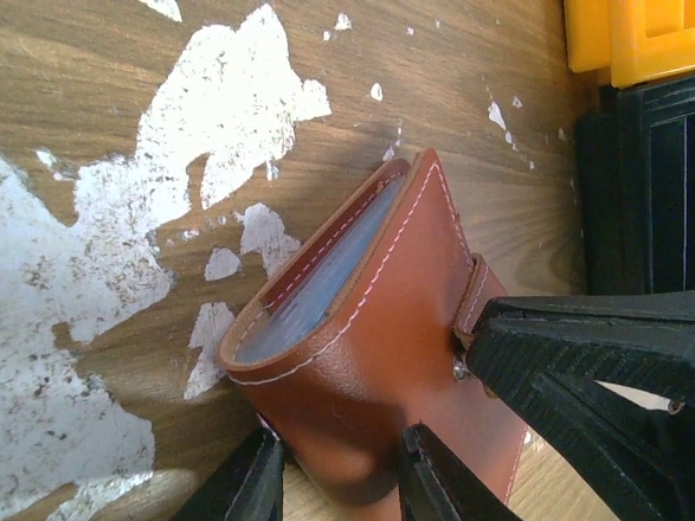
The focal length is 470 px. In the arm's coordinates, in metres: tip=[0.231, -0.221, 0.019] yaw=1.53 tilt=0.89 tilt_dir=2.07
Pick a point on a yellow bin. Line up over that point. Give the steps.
Yellow bin: pixel (635, 40)
Where the gripper would land: (340, 455)
Error right in the picture ≈ 0.137 m
Error up in the picture ≈ 0.123 m
Picture right, in the arm's axes = (cos(yaw), sin(yaw)) = (cos(1.53), sin(1.53)) = (0.041, 0.999)
Picture up, in the arm's axes = (-sin(yaw), cos(yaw)) = (-0.999, 0.041)
Move = error right × picture right + error up × picture up = 0.137 × (0.041, 0.999) + 0.123 × (-0.999, 0.041) = (-0.117, 0.142) m
New position = tip + move = (0.231, -0.221) + (-0.117, 0.142) = (0.114, -0.079) m
Distance to move = √((-0.117)² + 0.142²) = 0.184 m
Lined up to begin with (within 0.02 m)? 0.184 ≥ 0.02, so no
